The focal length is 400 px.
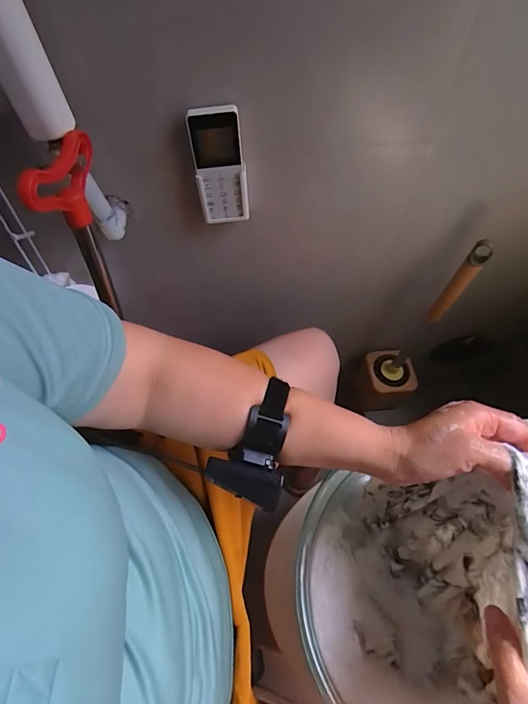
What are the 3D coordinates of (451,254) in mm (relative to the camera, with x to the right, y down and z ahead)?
(296, -158, 636)

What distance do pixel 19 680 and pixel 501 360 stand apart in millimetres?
910

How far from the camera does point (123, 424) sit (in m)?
0.349

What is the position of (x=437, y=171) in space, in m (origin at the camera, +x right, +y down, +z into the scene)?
(0.227, -0.240, 0.521)

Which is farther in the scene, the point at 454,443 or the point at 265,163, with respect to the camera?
the point at 265,163

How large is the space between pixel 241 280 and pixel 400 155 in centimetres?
30.6

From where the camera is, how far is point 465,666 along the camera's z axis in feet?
1.330

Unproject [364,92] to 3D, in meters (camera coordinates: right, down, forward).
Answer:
(0.105, -0.276, 0.411)

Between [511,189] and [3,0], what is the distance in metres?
0.593

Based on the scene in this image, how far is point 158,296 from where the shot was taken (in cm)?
69.5

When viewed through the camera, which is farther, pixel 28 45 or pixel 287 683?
pixel 287 683

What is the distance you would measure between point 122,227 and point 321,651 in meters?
0.529

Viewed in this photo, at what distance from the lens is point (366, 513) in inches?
19.72

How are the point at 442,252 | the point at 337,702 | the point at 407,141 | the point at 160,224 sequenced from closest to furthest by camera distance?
1. the point at 337,702
2. the point at 407,141
3. the point at 160,224
4. the point at 442,252

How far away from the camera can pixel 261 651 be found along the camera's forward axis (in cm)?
87.0

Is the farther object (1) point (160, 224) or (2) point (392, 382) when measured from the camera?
(2) point (392, 382)

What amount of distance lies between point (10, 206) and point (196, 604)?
1.621 ft

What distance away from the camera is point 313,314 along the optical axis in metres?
0.763

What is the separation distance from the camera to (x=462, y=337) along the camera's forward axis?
2.880 feet

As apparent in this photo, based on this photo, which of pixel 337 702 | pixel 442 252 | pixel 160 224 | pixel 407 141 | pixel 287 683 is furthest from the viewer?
pixel 287 683

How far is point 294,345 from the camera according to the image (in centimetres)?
62.3

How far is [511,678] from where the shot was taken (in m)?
0.301

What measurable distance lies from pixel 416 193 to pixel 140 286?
1.494 feet
